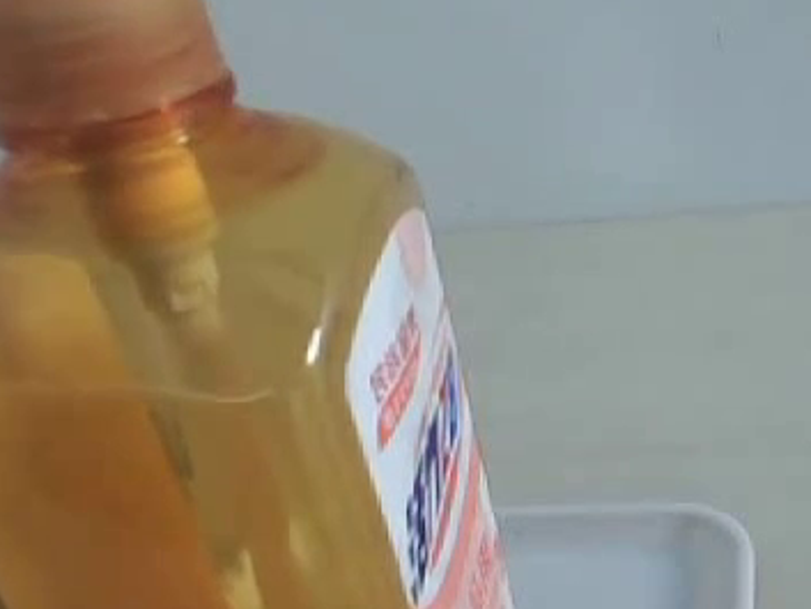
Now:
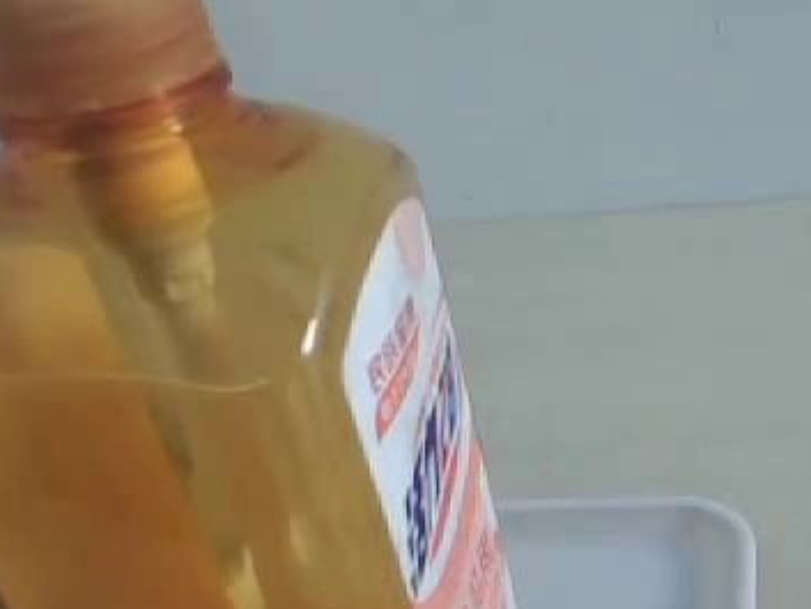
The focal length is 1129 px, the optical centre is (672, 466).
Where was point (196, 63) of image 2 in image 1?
[202, 74]
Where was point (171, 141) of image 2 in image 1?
[176, 152]
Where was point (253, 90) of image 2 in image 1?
[256, 102]
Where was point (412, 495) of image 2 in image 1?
[413, 503]
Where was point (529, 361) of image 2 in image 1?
[529, 366]
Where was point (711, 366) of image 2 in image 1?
[710, 372]
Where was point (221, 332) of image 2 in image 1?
[224, 341]
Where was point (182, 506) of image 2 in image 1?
[184, 514]
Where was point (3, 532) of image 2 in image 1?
[5, 538]
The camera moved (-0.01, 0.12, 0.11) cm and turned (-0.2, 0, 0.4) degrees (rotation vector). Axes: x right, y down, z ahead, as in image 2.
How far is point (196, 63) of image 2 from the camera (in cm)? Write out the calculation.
Match in image 1: (202, 74)
Lens distortion: small
With the camera's turn undone = (202, 74) rotated by (0.2, 0, -0.4) degrees = (199, 73)
Shift in y = 73 − 63 = 10 px
Pixels from centre = 73 − 466 = -393 px
Depth = (focal length × move down − pixels from centre × move ahead) ÷ shift = (1129 × 0.12 − (-393) × 0.11) ÷ 10 = (135.48 − (-43.23)) ÷ 10 = 178.71 ÷ 10 = 17.9 cm
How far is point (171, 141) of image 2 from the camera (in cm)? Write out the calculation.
Match in image 1: (176, 152)
Lens distortion: small
With the camera's turn undone = (176, 152) rotated by (0.2, 0, -0.4) degrees = (173, 151)
Shift in y = 151 − 141 = 10 px
Pixels from centre = 151 − 466 = -315 px
Depth = (focal length × move down − pixels from centre × move ahead) ÷ shift = (1129 × 0.12 − (-315) × 0.11) ÷ 10 = (135.48 − (-34.65)) ÷ 10 = 170.13 ÷ 10 = 17.0 cm
